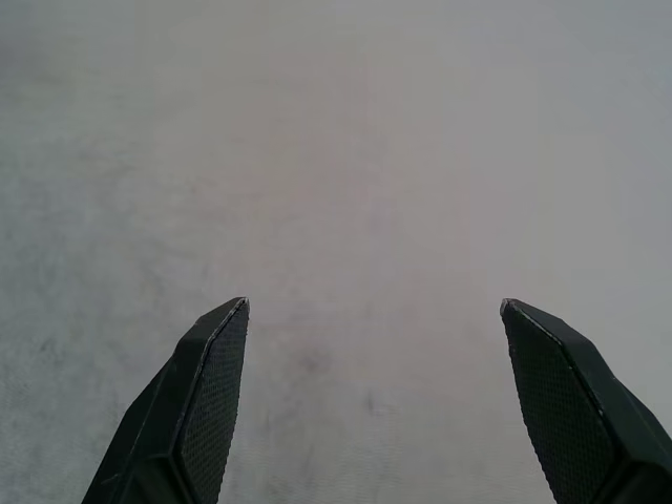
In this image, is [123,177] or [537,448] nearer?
[537,448]

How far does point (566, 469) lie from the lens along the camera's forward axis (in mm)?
73

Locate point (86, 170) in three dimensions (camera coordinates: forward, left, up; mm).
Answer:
(188, 113, 35)

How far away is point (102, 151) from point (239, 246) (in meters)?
0.087

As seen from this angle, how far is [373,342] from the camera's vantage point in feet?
0.506

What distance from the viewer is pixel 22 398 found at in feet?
0.427

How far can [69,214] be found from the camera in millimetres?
173

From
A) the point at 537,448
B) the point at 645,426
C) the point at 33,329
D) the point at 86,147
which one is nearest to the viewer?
the point at 645,426

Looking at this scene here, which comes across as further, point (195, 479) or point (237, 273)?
point (237, 273)

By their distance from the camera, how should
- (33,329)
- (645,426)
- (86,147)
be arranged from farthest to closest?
(86,147) → (33,329) → (645,426)

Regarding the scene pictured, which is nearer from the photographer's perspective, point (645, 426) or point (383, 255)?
point (645, 426)

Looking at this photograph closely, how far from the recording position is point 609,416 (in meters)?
0.064

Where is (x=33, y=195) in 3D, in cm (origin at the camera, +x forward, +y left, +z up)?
(17.7, 12.9, 2.1)

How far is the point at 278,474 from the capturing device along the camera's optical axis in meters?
0.125

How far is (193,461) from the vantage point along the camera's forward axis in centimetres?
6.6

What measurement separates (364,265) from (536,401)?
101 millimetres

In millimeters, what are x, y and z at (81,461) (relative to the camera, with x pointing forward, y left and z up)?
(122, 75, -65)

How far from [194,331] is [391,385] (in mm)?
83

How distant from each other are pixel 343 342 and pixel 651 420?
0.101 metres

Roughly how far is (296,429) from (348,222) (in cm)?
9.5

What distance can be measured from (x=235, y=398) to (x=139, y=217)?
11.4 cm

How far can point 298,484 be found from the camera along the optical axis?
124mm

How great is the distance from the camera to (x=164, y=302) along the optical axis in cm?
15.7
